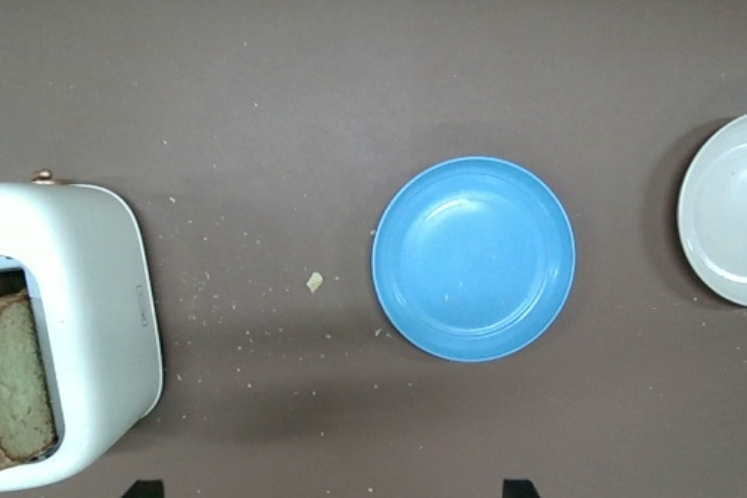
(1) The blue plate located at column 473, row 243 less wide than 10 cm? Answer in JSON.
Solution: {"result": false}
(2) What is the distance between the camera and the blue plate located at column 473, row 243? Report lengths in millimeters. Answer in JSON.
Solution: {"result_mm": 562}
